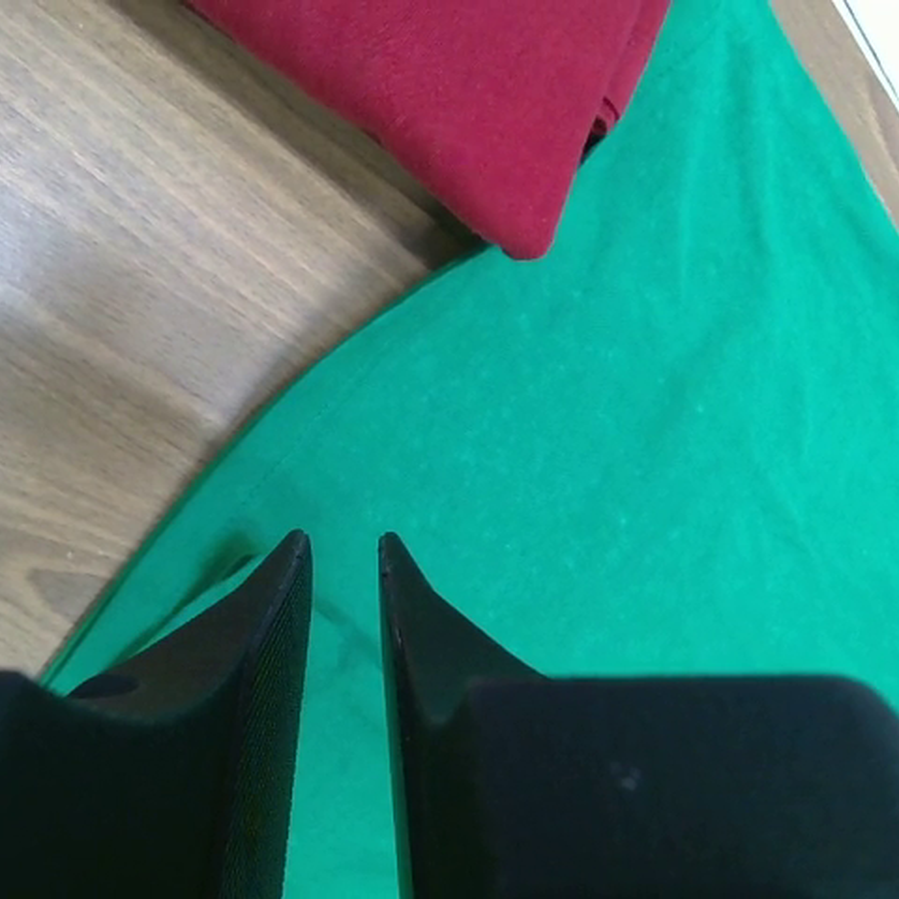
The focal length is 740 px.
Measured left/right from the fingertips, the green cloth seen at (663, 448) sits 0.112 m to the right.
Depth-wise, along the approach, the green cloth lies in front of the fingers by 0.091 m.
